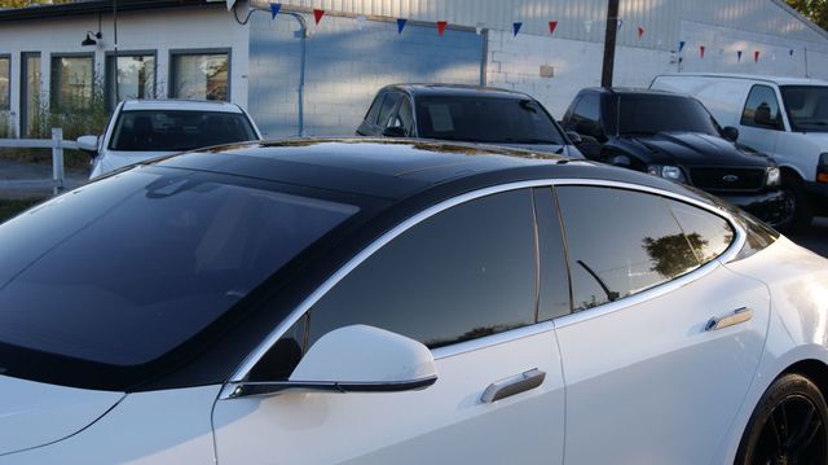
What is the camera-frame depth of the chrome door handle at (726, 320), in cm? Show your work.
Opposite edges: (705, 327), (752, 311)
Actual size parallel to the image plane ≈ 15.8 cm
Size in pixels = √((752 − 705)² + (327 − 311)²) = 50 px
Focal length ≈ 990 px
Depth = focal length × actual size ÷ size in pixels = 990 × 15.8 ÷ 50 = 312.8 cm
